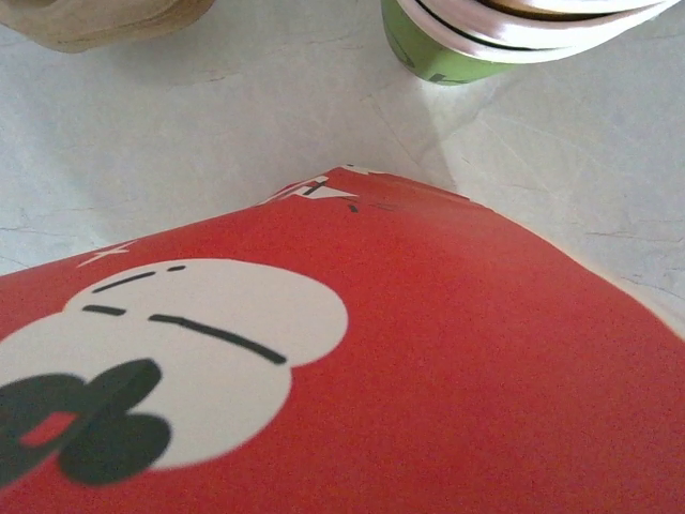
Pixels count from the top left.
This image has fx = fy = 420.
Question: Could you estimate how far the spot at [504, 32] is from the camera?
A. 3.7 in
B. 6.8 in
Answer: A

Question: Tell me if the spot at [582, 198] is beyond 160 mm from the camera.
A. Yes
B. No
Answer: A

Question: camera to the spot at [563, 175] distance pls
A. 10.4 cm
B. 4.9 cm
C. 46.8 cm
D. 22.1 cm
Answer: D

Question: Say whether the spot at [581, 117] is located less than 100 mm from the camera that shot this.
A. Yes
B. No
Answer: B

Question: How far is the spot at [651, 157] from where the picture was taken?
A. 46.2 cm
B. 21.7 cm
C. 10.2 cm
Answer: B

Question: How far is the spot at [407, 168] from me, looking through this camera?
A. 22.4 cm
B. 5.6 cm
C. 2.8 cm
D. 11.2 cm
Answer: A

